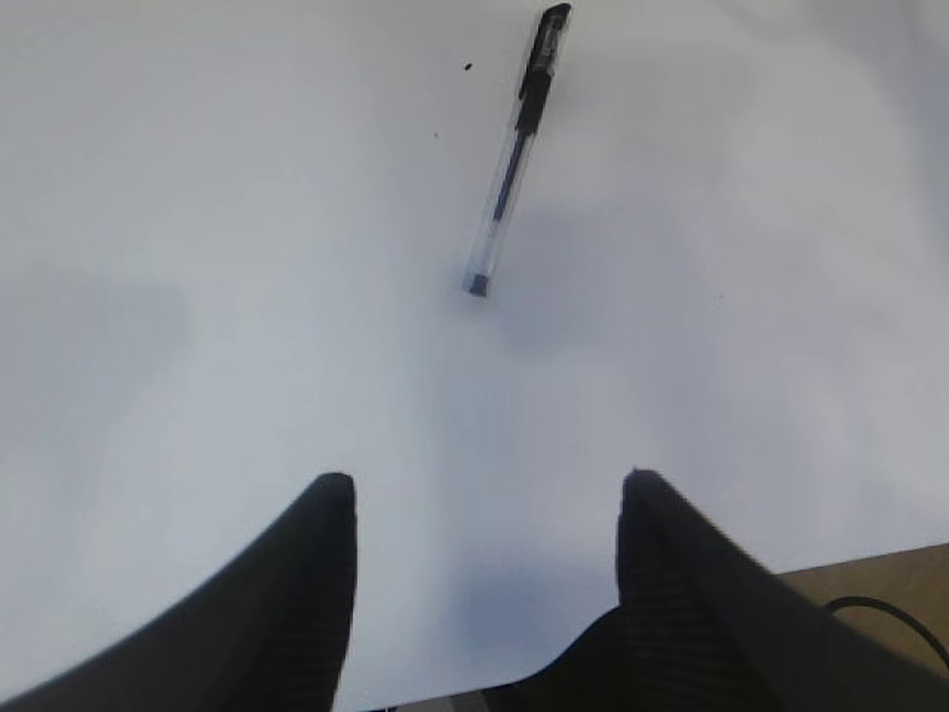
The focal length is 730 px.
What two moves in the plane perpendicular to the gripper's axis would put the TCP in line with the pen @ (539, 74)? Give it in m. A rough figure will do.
right: 0.03 metres, up: 0.06 metres
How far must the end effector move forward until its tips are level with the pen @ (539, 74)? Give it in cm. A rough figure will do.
approximately 27 centimetres
